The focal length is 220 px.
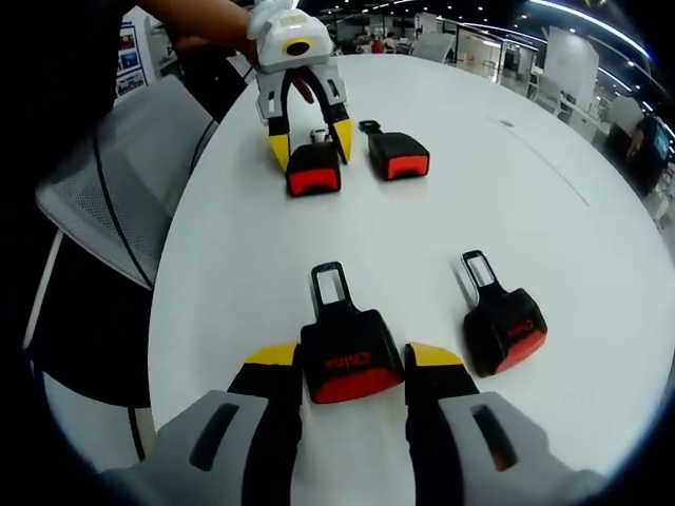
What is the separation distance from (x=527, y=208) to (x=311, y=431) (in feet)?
0.985

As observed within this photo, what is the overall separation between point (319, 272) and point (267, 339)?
0.063 meters

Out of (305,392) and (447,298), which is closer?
(305,392)

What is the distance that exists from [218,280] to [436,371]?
0.573ft

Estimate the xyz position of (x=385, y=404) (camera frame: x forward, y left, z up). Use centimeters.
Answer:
(11.0, -2.6, -9.5)

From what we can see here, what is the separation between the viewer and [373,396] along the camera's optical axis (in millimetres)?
113

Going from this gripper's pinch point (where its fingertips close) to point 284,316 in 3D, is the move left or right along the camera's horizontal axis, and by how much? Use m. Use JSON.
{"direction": "left", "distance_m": 0.046}

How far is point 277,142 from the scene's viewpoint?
0.215m

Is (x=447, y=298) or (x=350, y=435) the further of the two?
(x=447, y=298)

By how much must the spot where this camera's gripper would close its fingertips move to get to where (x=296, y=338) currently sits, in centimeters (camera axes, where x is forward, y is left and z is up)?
(1.3, 3.5, 0.1)

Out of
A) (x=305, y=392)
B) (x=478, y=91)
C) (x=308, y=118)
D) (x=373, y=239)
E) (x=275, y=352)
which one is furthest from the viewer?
(x=478, y=91)

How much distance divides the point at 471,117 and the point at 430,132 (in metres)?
0.168

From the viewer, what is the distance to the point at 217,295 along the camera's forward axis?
0.528ft

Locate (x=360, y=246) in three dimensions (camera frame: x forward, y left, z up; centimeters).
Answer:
(17.9, -1.4, 0.2)

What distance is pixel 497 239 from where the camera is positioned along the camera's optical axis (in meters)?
0.172

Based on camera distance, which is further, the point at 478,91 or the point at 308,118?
the point at 478,91

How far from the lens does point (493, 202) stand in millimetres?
199

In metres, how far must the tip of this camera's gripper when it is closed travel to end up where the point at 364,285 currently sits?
0.050

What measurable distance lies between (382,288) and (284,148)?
0.176m

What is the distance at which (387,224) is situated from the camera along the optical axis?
0.627ft

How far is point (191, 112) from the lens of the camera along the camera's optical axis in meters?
0.352

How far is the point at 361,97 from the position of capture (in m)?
0.419

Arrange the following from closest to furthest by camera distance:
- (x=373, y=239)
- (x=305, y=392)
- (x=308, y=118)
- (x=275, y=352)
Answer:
(x=275, y=352) → (x=305, y=392) → (x=373, y=239) → (x=308, y=118)

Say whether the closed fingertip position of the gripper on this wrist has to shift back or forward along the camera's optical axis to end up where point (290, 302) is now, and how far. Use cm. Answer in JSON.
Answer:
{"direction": "forward", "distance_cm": 3.0}

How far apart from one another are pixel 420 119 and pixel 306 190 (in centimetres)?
27.0

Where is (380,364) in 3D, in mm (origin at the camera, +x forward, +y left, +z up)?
(100, -18, -58)

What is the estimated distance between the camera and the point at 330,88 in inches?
8.03
